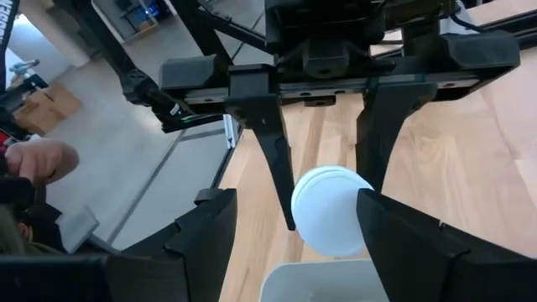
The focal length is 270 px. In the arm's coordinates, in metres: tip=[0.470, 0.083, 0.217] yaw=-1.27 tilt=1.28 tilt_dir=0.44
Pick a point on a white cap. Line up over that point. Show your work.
White cap: at (325, 193)
Spot straight below the gripper: (304, 212)
Offset right in the picture ≈ 0.011 m
Offset up in the picture ≈ 0.006 m
Picture right, in the arm's axes = (cos(yaw), sin(yaw)) = (cos(-1.27), sin(-1.27)) = (0.296, -0.955)
Picture up, in the arm's axes = (-sin(yaw), cos(yaw)) = (0.955, 0.296)
Move = offset right · picture right + offset up · picture up = 0.011 · (0.296, -0.955) + 0.006 · (0.955, 0.296) = (0.009, -0.009) m
Target = tip + move = (0.470, 0.083) + (0.009, -0.009) = (0.479, 0.074) m
Length of the move = √(0.009² + (-0.009)²) = 0.013 m
Lined up before the move (within 0.02 m)? 0.013 < 0.02, so yes
